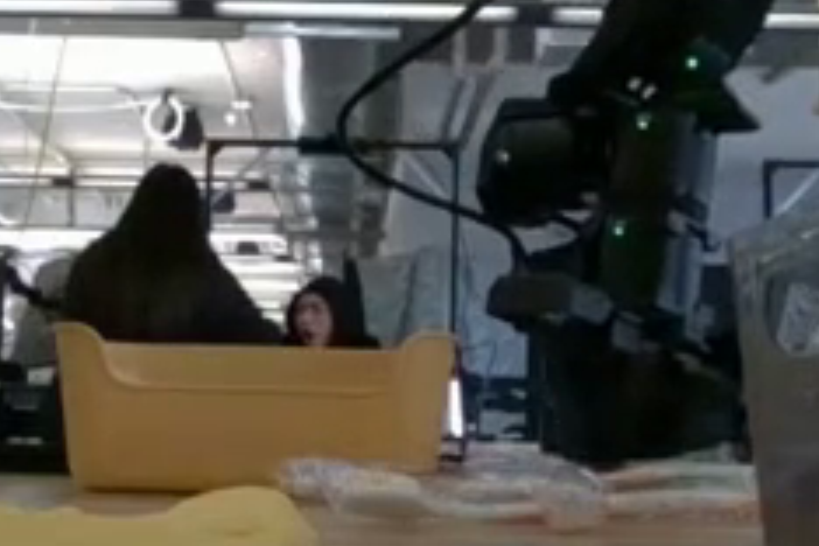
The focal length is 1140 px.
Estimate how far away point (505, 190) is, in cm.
66.2
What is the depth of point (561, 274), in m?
0.539
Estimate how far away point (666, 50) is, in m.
0.593
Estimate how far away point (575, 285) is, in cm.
53.4
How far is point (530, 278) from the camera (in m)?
0.550
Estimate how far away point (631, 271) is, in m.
0.589
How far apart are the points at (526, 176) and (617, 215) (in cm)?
6.7
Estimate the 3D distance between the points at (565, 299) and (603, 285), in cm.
3.1
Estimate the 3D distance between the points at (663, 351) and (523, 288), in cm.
11.4
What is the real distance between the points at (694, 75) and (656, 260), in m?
0.110
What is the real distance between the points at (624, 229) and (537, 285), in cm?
8.1
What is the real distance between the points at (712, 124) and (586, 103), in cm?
6.9
